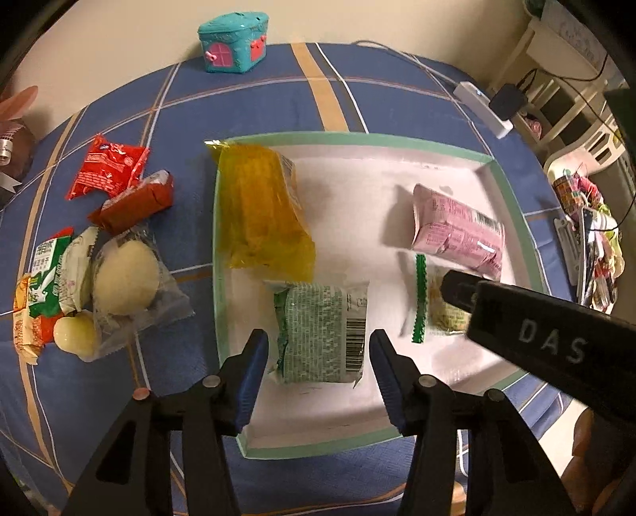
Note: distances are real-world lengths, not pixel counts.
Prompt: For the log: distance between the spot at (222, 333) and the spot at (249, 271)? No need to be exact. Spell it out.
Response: Five centimetres.

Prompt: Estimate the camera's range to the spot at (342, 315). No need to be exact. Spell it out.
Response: Fourteen centimetres.

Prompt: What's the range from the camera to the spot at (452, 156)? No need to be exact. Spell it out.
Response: Twenty-one centimetres.

